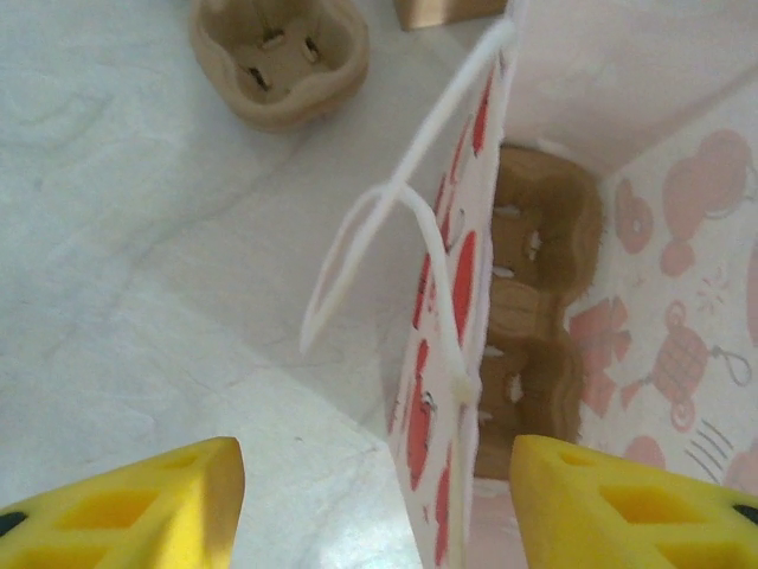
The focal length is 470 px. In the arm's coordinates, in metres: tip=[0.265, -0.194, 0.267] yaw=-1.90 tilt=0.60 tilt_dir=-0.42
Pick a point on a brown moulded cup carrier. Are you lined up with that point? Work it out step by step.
Brown moulded cup carrier: at (286, 62)
Going straight down, the gripper lands at: (353, 382)
Offset right in the picture ≈ -0.050 m
Offset up in the picture ≈ 0.233 m
Picture right, in the arm's axes = (cos(yaw), sin(yaw)) = (cos(-1.90), sin(-1.90)) = (-0.323, -0.946)
Picture up, in the arm's axes = (-sin(yaw), cos(yaw)) = (0.946, -0.323)
Move = offset right × picture right + offset up × picture up = -0.050 × (-0.323, -0.946) + 0.233 × (0.946, -0.323) = (0.237, -0.028) m
Goal = tip + move = (0.265, -0.194) + (0.237, -0.028) = (0.502, -0.222) m
Length of the move = √(0.237² + (-0.028)²) = 0.239 m
Lined up (within 0.02 m)? 0.239 ≥ 0.02, so no
